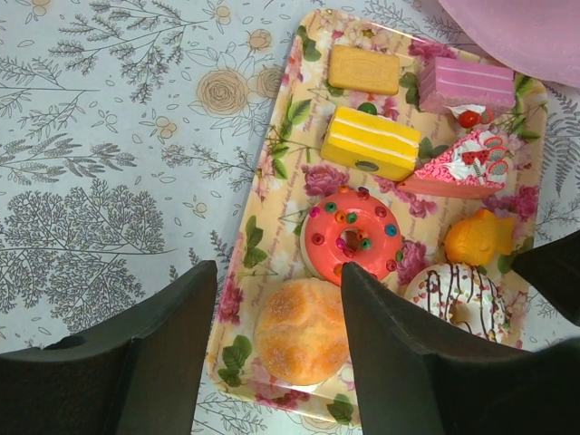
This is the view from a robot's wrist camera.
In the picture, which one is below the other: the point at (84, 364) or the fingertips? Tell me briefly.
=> The point at (84, 364) appears below the fingertips in the picture.
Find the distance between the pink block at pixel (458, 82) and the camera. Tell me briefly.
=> 11.4 inches, roughly.
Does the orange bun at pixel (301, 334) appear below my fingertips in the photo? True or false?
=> True.
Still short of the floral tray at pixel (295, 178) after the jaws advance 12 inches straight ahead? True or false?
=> false
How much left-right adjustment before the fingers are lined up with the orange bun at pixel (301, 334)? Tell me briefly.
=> 0.5 inches right, roughly.
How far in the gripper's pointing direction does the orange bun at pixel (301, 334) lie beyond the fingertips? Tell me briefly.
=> 0.7 inches or so.
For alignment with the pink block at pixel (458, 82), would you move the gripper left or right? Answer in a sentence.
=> Pretty sure it's right.
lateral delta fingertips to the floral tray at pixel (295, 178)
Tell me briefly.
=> Roughly 0.4 inches right for the floral tray at pixel (295, 178).
